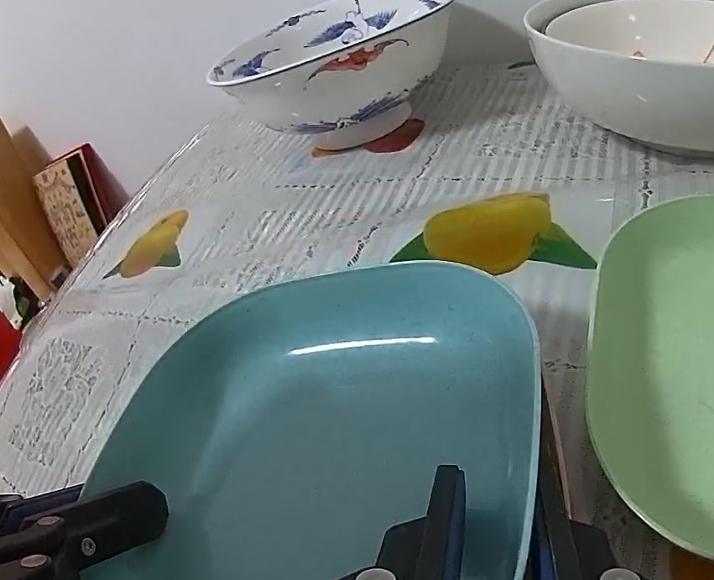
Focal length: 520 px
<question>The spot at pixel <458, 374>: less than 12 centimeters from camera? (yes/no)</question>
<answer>No</answer>
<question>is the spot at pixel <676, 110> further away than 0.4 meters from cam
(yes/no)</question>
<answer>No</answer>
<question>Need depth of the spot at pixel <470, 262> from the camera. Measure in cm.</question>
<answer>21.3 centimeters</answer>
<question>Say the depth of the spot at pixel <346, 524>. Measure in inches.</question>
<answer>5.5 inches</answer>
